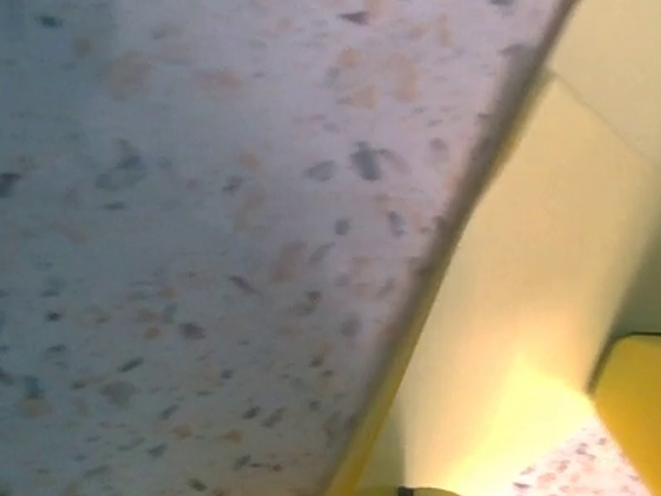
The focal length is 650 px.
Let me check the distance from point [238, 293] to the folded paper located at [564, 286]. Give it in mm.

54 millimeters.

I want to know how far the folded paper located at [564, 286] is from the camera. Give it in mm.

100 millimeters.

In three-dimensional space, how far apart are point [218, 352] and point [493, 361] in mm?

44 millimeters.

Tell me how far into the scene point [238, 293] sits, measured from the camera. Give it in mm.

75 millimeters.

How far back from the lens is point [539, 407] in mm?

108 millimeters.

Quick one: depth of point [493, 361] in mm?

98 millimeters.

